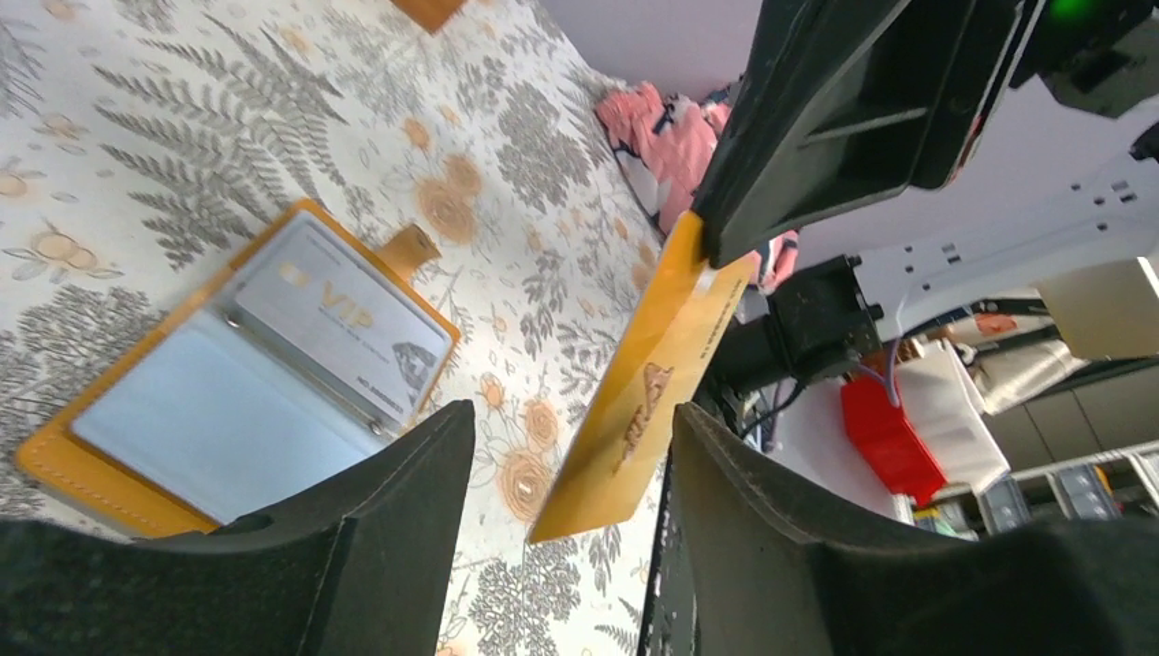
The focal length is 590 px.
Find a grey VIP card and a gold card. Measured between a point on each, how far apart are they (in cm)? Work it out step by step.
Grey VIP card: pixel (316, 293), depth ≈ 25.3 cm
Gold card: pixel (686, 308), depth ≈ 14.7 cm
Gap across the image ≈ 14.1 cm
Depth gap = 25.3 - 14.7 = 10.6 cm
Straight-line distance = sqrt(gap across the image^2 + depth gap^2) = sqrt(14.1^2 + 10.6^2) = 17.6 cm
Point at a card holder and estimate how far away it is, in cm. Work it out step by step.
Location: (239, 409)
Edges: (118, 523), (396, 275)
Span in pixels = sqrt((396 - 118)^2 + (523 - 275)^2) = 373 px
True span ≈ 15.1 cm
Depth = focal length * true span / span in pixels = 590 * 15.1 / 373 = 23.9 cm
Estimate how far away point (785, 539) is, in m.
0.064
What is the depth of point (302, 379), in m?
0.240
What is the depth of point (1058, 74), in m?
0.226
